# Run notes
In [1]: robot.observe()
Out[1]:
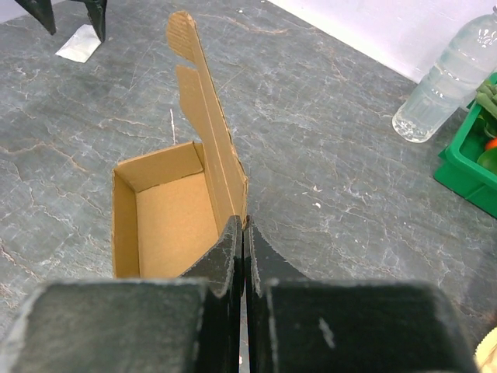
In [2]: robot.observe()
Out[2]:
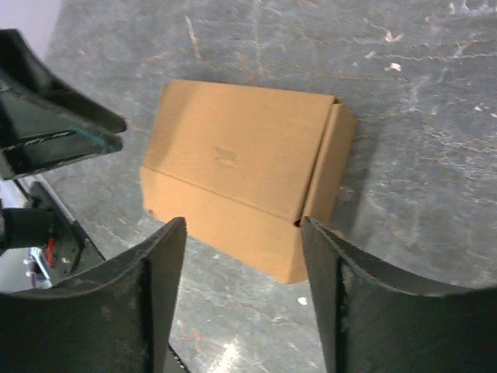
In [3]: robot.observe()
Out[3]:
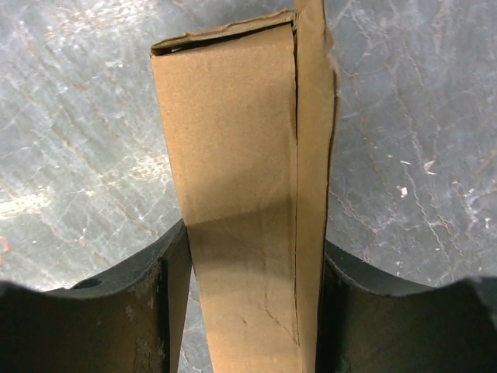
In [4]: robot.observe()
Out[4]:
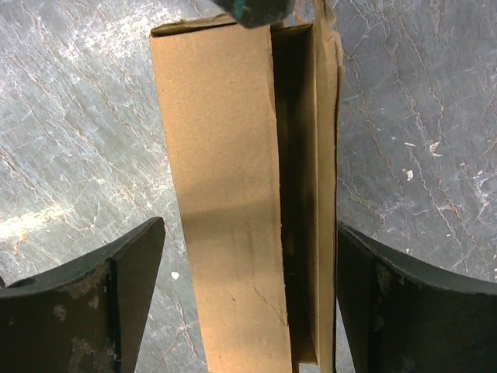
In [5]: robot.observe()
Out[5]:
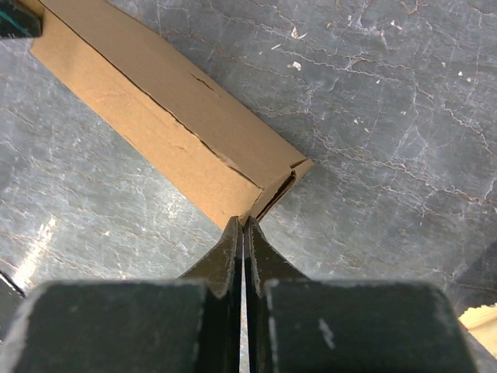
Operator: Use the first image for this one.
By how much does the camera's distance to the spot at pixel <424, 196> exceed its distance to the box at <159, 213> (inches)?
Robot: Compared with the box at <159, 213>, the spot at pixel <424, 196> is farther from the lens by 2.9 inches.
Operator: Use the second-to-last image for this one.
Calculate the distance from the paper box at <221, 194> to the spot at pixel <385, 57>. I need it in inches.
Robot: The straight-line distance between the paper box at <221, 194> and the spot at pixel <385, 57> is 5.9 inches.
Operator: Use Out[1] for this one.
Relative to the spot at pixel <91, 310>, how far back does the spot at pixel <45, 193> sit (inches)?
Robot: The extra depth of the spot at pixel <45, 193> over the spot at pixel <91, 310> is 12.9 inches.
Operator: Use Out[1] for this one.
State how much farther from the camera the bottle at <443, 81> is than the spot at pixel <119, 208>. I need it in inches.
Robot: The depth of the bottle at <443, 81> exceeds that of the spot at pixel <119, 208> by 3.0 inches.
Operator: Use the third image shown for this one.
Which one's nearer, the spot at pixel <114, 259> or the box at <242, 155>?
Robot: Between the spot at pixel <114, 259> and the box at <242, 155>, the one closer to the camera is the box at <242, 155>.
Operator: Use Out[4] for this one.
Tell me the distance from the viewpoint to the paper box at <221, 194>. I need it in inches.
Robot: Looking through the camera, the paper box at <221, 194> is about 5.2 inches away.
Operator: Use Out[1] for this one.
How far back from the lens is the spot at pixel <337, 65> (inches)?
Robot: The spot at pixel <337, 65> lies at roughly 21.9 inches from the camera.
